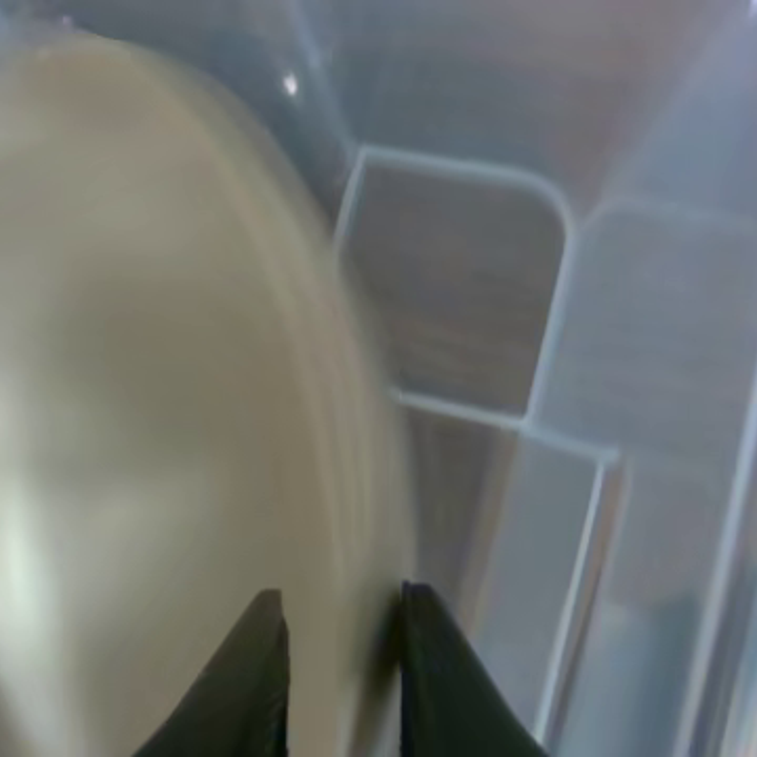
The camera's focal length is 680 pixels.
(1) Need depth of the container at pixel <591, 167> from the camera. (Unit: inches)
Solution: 8.2 inches
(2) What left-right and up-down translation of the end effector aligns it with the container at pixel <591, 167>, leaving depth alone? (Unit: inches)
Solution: right by 3.2 inches / up by 1.7 inches
